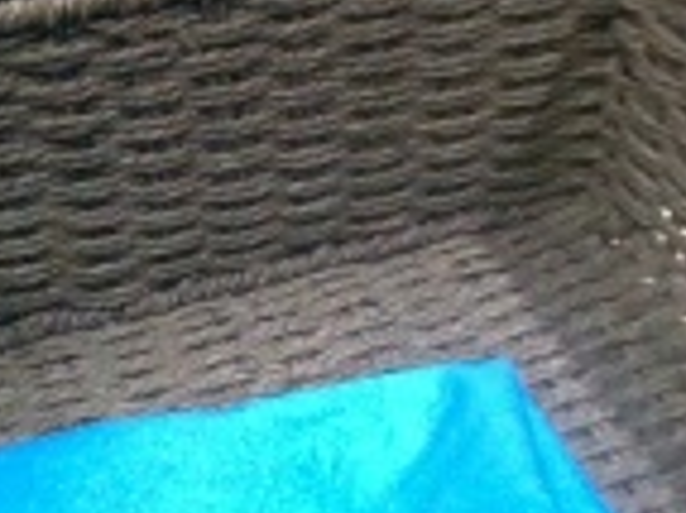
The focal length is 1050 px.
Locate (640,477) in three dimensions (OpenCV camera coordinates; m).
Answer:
(0.089, 0.066, 0.309)

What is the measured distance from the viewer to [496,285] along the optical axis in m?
0.382

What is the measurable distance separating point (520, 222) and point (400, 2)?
11.0cm

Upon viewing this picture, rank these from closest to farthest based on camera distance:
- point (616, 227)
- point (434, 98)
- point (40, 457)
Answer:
point (40, 457)
point (434, 98)
point (616, 227)

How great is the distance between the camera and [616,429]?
1.064ft

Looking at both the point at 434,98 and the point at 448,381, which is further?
the point at 434,98

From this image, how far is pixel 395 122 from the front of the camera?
1.201 feet

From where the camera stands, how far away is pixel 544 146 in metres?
0.396

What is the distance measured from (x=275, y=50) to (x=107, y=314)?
0.363 feet

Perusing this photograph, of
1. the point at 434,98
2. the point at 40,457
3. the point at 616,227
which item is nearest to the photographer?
the point at 40,457

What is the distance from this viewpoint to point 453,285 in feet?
1.252

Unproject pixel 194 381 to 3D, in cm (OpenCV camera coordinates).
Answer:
(-5.0, 4.2, 34.7)

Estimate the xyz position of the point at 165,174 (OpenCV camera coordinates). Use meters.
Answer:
(-0.059, -0.026, 0.348)

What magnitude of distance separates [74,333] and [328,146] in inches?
4.36

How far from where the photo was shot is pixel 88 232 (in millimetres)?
350

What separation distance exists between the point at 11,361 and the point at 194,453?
9.3 cm

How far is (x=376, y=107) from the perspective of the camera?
360 mm

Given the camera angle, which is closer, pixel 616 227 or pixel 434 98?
pixel 434 98

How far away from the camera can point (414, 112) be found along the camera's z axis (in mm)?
367

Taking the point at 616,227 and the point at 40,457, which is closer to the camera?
the point at 40,457

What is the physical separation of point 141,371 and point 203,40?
0.111m

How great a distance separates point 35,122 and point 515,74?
16.2 centimetres

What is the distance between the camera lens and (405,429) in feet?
1.003
